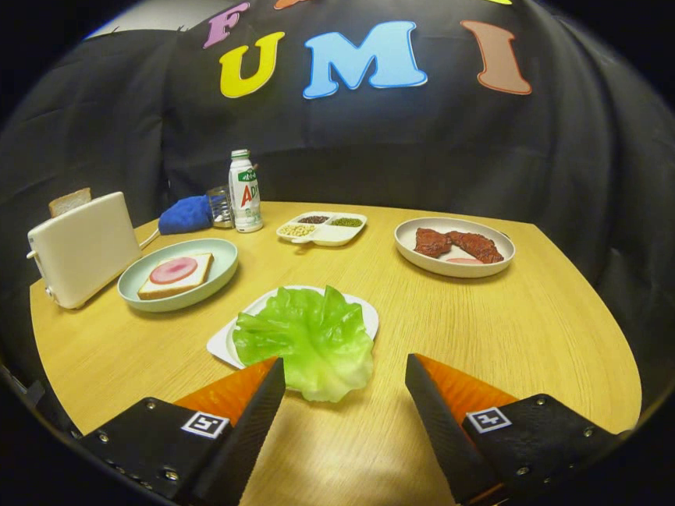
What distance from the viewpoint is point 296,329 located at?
0.170m

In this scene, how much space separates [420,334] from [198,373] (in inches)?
8.46

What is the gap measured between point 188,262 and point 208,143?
0.747 metres

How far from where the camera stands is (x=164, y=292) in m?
0.276

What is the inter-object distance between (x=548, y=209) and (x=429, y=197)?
32.8 centimetres

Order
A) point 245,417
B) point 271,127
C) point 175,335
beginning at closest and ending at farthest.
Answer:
point 245,417 → point 175,335 → point 271,127

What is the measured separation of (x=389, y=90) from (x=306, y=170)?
1.163 ft

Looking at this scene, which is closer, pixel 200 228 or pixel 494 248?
pixel 494 248

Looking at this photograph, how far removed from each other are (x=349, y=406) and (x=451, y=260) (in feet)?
0.935

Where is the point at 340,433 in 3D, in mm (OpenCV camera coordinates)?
(1, 138, 129)

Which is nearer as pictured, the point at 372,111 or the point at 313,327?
the point at 313,327

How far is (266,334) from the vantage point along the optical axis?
16.9cm

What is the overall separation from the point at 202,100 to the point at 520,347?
48.50 inches

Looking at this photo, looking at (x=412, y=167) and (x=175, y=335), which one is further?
(x=412, y=167)

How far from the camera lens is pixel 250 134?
0.731 meters

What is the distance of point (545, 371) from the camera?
0.480ft

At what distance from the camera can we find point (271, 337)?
16.8 cm

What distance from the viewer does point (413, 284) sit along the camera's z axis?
316 millimetres

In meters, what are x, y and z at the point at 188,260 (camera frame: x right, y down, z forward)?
(-0.231, 0.012, 0.348)

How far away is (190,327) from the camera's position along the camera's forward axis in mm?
244

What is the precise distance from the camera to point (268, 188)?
789mm

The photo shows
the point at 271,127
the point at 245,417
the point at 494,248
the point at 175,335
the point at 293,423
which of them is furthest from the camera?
the point at 271,127

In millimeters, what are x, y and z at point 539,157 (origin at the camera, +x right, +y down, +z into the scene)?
(489, -274, 434)
